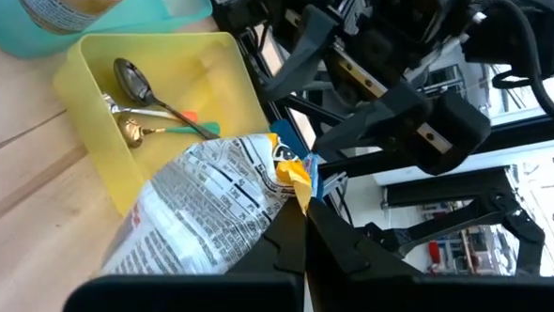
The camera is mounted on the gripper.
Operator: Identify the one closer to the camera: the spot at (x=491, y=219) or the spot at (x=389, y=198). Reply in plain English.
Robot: The spot at (x=491, y=219), by the look of it.
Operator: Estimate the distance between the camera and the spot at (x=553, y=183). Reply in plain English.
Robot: 150.7 in, roughly.
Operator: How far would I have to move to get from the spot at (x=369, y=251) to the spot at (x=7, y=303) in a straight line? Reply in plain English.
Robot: ~11.4 in
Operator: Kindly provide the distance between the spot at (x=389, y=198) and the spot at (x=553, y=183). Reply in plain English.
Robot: Somewhere around 77.9 in.
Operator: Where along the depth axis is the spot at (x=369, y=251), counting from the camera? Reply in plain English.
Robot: 2.6 in, roughly.
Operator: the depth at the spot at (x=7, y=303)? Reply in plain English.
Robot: Around 8.9 in.
